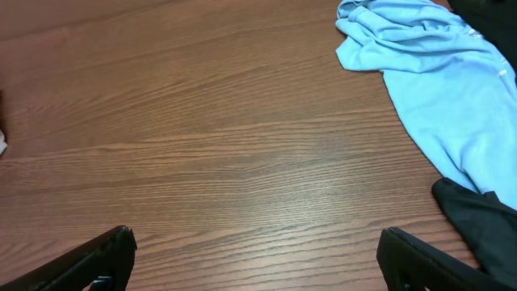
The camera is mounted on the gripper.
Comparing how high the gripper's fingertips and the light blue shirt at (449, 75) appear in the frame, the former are lower.
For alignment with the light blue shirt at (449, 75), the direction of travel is right.
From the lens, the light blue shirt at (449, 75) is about 37.8 cm away.
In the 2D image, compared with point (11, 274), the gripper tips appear higher.
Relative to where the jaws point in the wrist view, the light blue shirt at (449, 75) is 0.6 cm up.
